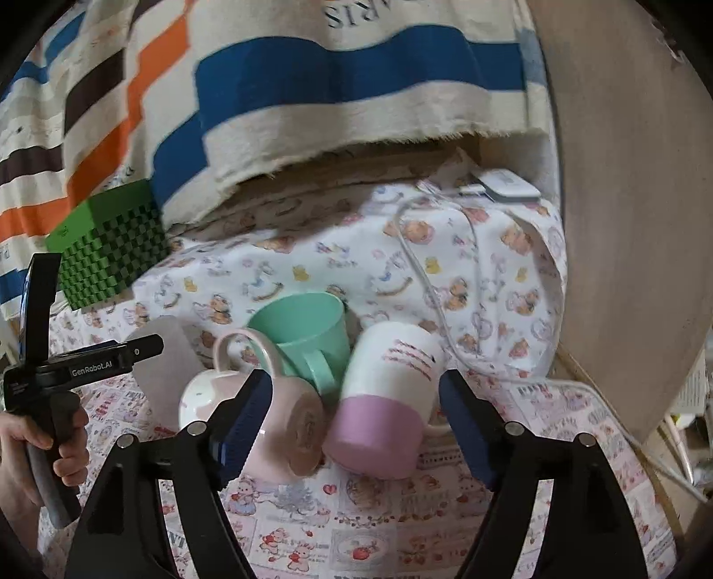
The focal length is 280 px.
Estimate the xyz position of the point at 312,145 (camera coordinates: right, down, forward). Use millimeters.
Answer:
(-34, -119, 185)

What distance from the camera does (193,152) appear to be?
0.711 ft

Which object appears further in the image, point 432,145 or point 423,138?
point 432,145

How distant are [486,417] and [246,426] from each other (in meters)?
0.080

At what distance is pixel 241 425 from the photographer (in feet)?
0.254

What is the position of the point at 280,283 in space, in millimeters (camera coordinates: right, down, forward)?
(-77, -18, 271)

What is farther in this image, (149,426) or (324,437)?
(149,426)

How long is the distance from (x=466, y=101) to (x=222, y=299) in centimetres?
31.9

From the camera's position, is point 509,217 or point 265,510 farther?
point 509,217

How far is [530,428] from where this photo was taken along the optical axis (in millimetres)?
184

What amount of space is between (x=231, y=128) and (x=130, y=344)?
0.580ft

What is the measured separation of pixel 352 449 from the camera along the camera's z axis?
0.491ft

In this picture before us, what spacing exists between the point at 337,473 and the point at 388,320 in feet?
0.537

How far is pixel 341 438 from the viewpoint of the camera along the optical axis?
15.1cm

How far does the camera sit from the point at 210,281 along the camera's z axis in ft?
0.870

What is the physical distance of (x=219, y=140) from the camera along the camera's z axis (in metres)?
0.147

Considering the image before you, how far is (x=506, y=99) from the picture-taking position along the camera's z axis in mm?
199

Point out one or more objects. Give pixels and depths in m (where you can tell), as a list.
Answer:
- white cable (428,285)
- mint green cup (303,339)
- white-and-purple mug (388,410): 0.158 m
- pink mug (268,423)
- wooden panel (633,223)
